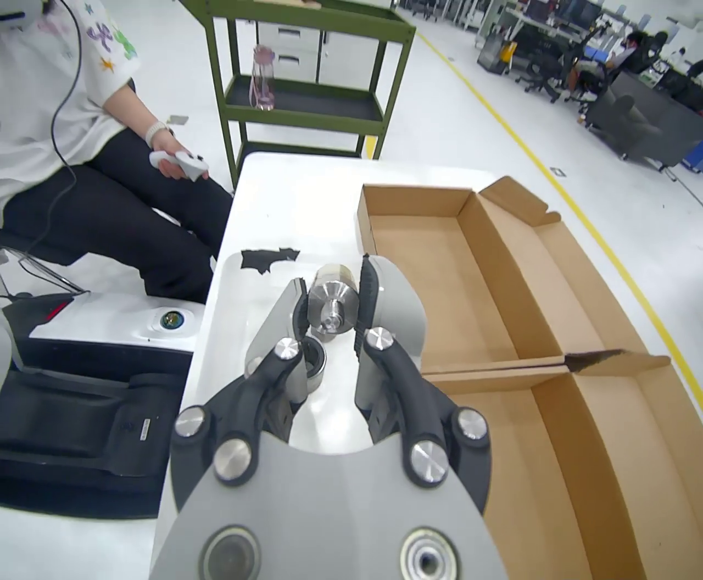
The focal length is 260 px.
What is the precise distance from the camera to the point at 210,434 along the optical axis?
0.220 ft

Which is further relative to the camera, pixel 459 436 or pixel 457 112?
pixel 457 112

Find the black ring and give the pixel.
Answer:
(314, 359)

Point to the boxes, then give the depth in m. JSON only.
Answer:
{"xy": [439, 264], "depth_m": 0.449}

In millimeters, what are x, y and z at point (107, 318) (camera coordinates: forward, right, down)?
(560, -526, 94)

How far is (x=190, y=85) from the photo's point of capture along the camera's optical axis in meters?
1.865

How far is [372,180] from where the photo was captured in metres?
0.566

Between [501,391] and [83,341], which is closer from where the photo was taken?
[501,391]

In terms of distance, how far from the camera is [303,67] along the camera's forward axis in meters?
1.534

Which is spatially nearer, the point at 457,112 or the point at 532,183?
the point at 532,183

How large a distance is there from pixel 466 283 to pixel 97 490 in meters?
0.805

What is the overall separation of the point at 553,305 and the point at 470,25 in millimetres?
5826

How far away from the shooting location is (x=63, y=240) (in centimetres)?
51.0

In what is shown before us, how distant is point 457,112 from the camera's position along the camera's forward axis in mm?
2174

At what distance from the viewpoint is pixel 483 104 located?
7.762ft

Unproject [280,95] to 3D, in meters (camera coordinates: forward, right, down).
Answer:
(1.093, -0.271, -0.765)

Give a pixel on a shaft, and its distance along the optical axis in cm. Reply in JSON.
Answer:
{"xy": [330, 310], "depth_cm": 10.9}

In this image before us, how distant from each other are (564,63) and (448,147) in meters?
2.407

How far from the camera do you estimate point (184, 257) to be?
1.963 feet

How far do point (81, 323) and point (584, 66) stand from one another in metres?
4.385
